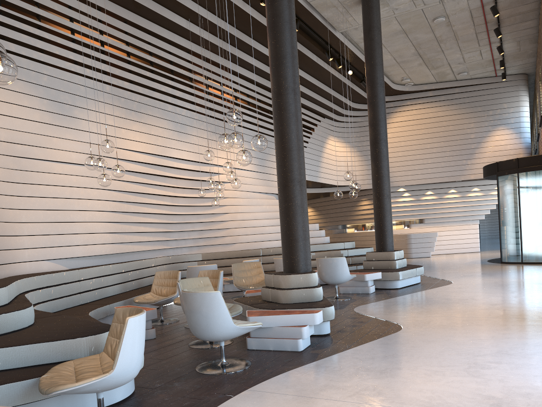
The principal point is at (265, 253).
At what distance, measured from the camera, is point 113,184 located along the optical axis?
793 cm

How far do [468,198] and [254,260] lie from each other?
11855mm

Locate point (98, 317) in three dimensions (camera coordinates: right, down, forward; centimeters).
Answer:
(-233, 89, 651)

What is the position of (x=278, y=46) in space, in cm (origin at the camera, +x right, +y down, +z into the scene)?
(16, -260, 586)

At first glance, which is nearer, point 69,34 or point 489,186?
point 69,34

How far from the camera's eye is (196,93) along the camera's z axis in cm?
997

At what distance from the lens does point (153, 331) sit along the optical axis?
5971mm

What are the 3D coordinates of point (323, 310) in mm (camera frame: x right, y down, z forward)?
(661, 651, 5361)

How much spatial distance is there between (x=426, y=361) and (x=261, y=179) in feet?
29.2

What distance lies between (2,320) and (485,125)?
54.9 feet

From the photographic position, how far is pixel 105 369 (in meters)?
3.27

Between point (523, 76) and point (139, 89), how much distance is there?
543 inches

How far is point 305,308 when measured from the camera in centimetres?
540

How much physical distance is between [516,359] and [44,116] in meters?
6.70

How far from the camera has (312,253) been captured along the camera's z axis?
1135 centimetres

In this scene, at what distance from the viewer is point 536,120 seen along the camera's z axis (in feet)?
56.9

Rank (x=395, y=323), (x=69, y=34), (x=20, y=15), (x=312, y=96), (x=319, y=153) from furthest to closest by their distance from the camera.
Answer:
(x=319, y=153) > (x=312, y=96) > (x=69, y=34) > (x=20, y=15) > (x=395, y=323)

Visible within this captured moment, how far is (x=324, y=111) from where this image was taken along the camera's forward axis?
627 inches

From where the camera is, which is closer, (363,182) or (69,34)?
(69,34)

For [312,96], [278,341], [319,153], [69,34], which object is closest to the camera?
[278,341]

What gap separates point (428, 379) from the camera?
3.66m

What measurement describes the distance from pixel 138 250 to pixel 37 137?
2860 millimetres

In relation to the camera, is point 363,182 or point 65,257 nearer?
point 65,257
